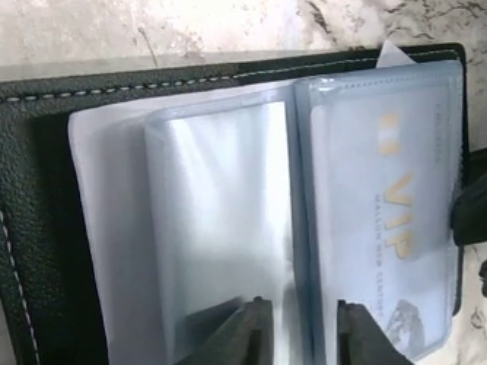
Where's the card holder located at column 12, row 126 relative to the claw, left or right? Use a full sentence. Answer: To grasp the card holder located at column 12, row 126, the jaws have to slide left.
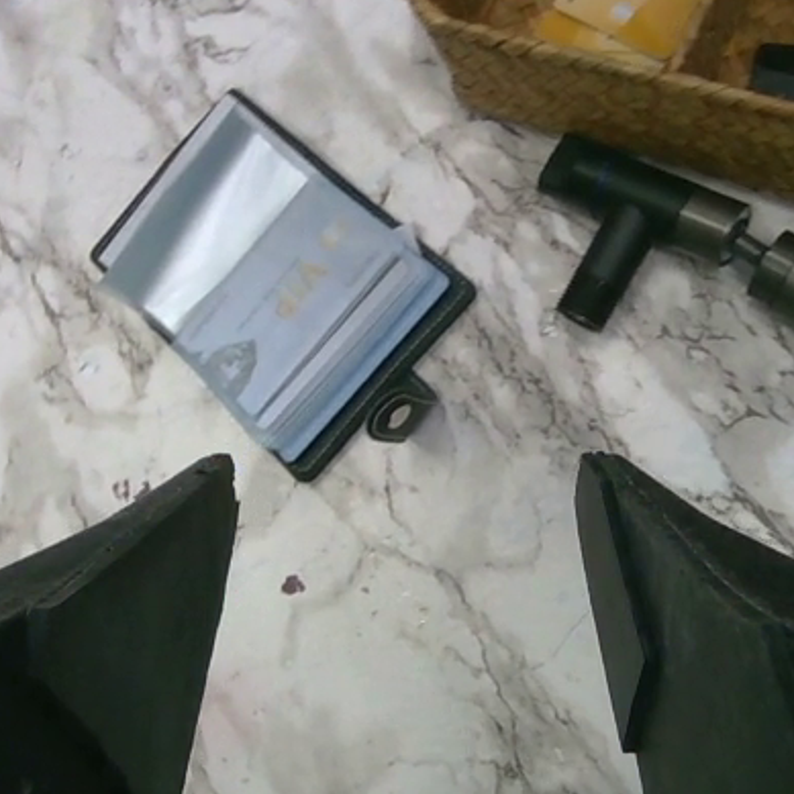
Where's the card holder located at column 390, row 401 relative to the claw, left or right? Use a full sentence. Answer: To grasp the card holder located at column 390, row 401, the jaws have to slide left.
